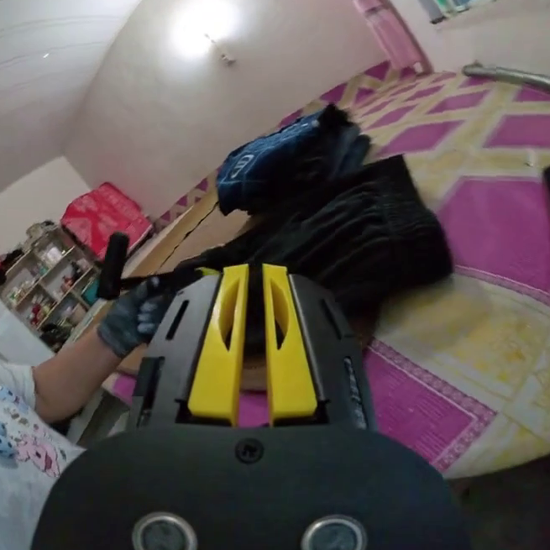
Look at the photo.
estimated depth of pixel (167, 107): 1.95 m
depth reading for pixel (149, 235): 3.13 m
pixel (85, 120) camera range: 2.10 m
